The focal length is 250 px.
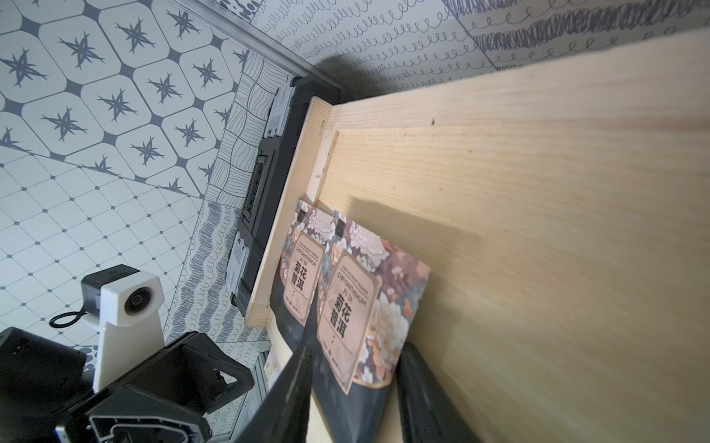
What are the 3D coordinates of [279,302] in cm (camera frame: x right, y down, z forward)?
(-5.5, 6.1, 19.0)

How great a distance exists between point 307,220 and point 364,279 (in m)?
0.082

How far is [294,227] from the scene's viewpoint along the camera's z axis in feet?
0.643

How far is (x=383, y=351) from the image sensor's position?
95 mm

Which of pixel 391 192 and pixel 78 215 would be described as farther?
pixel 78 215

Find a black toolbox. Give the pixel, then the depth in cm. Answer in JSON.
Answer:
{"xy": [269, 184], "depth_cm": 41.3}

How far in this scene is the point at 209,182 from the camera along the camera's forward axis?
546 millimetres

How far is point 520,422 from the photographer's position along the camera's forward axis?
0.064 m

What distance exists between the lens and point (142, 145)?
47.3cm

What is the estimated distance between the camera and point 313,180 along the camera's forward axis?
0.636 ft

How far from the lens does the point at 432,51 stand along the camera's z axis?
0.325m

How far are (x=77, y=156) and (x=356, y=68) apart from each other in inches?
20.35

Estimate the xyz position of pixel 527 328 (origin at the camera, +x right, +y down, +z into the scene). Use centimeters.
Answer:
(4.8, 2.8, 6.7)

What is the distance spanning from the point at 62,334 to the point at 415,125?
762 millimetres

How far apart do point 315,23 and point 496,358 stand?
1.477 feet

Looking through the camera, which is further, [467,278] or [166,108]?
[166,108]

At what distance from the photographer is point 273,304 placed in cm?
20.2
